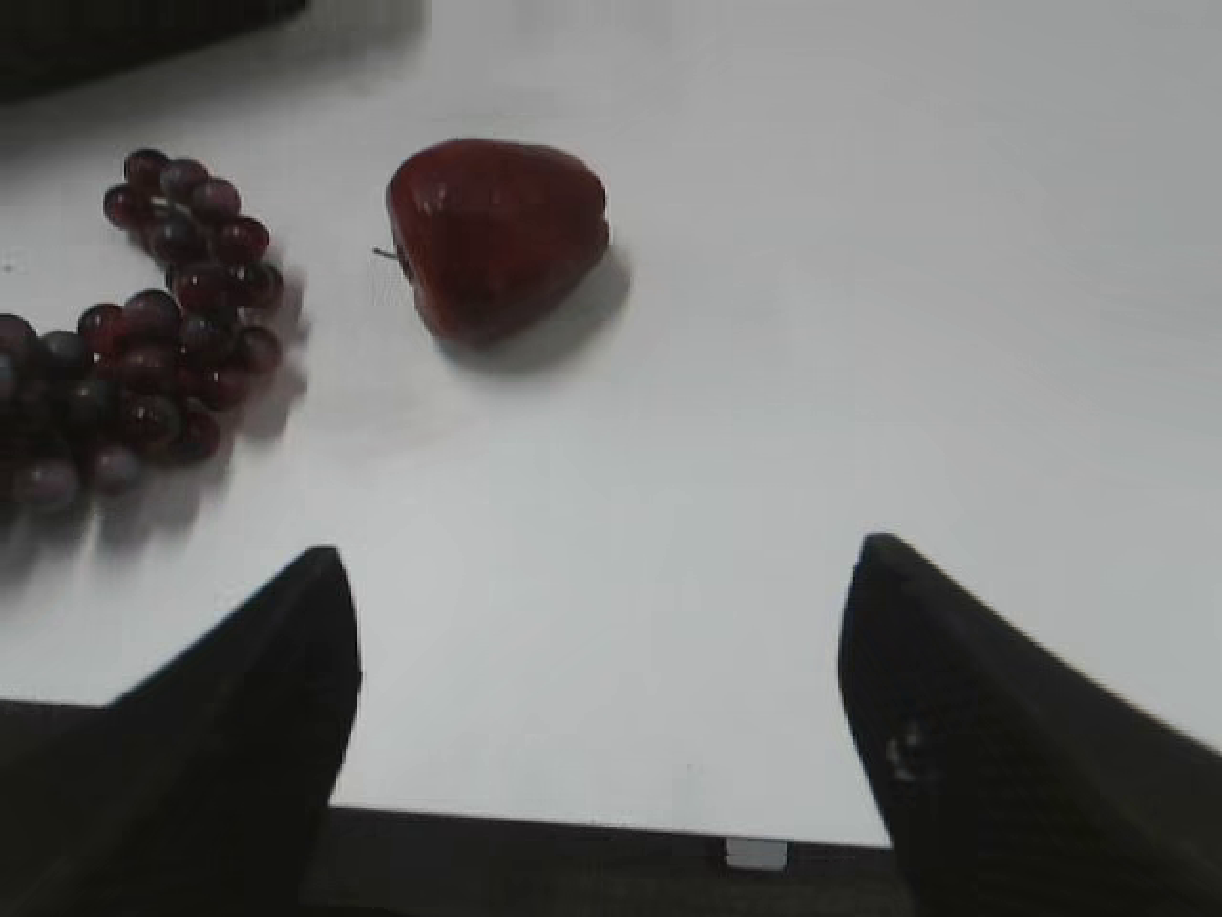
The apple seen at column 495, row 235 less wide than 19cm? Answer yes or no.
Yes.
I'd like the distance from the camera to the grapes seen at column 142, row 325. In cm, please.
That's 31.4cm.
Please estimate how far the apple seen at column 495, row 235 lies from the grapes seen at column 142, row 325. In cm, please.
Roughly 12.1cm in a straight line.
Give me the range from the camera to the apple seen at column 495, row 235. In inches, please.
Approximately 12.3in.
